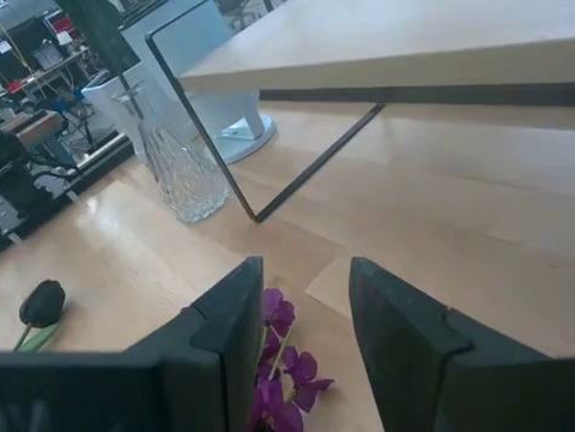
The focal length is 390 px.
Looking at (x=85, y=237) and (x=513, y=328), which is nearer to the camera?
(x=513, y=328)

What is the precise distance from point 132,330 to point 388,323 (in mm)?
291

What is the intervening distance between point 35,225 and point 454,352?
0.710m

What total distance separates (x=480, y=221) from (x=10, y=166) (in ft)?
2.148

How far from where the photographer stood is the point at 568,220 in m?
0.233

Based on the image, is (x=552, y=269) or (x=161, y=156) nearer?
(x=552, y=269)

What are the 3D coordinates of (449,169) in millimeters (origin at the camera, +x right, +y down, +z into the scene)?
(128, -37, 312)

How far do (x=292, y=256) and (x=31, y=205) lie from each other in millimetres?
530

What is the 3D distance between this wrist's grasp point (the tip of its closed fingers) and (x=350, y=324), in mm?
141

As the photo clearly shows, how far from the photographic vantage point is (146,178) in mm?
586

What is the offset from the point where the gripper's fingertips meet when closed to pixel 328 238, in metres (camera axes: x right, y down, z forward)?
(0.027, -0.001, 0.197)

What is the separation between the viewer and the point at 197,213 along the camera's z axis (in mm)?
415

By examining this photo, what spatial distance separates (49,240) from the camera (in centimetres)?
55.5

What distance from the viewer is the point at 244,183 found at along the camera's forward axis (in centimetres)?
43.6

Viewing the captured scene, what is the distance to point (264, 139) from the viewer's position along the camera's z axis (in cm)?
49.5

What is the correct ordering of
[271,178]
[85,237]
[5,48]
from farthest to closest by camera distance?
1. [5,48]
2. [85,237]
3. [271,178]

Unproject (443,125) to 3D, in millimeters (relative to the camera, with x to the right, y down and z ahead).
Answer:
(145, -84, 364)

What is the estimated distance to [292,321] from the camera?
25.5cm

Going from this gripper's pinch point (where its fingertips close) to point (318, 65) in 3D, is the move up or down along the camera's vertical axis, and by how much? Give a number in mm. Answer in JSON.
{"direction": "up", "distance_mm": 84}

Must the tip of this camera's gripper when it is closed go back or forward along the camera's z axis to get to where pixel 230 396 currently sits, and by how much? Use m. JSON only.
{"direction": "back", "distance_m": 0.043}

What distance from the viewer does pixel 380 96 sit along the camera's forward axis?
449 mm

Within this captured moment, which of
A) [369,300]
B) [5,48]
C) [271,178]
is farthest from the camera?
[5,48]

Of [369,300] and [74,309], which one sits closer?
[369,300]

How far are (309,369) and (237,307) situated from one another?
15.0 cm

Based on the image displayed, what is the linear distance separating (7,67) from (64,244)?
10.830ft

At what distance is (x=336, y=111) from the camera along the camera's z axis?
1.600 ft

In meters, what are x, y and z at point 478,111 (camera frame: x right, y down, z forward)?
(0.173, -0.095, 0.357)
